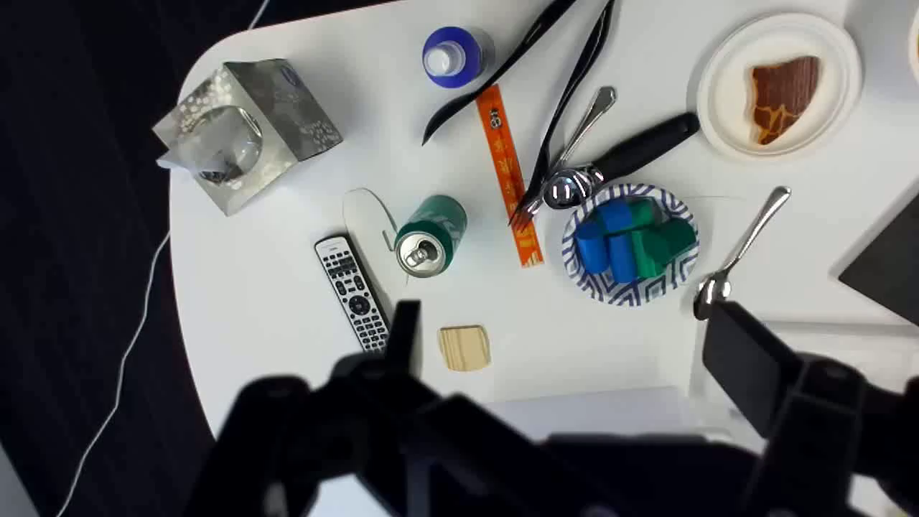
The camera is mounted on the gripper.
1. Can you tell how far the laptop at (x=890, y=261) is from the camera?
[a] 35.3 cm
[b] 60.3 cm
b
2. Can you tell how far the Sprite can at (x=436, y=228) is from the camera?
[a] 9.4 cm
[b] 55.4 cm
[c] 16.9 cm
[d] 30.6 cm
b
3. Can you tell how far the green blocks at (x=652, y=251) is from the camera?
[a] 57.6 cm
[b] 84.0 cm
a
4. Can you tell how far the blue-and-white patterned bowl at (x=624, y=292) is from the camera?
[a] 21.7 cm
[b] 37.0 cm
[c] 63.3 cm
c
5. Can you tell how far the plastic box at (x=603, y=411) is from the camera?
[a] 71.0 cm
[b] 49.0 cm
a
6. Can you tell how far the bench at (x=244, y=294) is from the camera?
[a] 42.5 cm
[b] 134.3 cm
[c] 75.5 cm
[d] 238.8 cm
c
